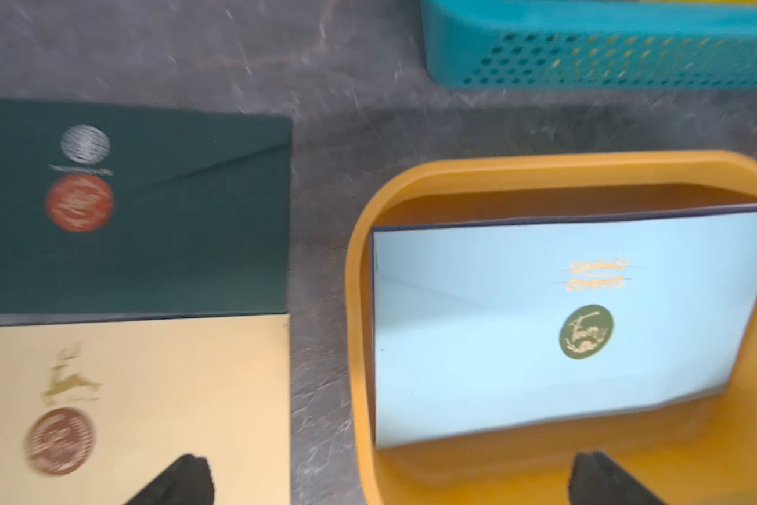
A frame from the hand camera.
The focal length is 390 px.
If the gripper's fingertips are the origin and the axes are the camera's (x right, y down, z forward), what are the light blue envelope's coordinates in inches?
2.8, -0.6, 3.8
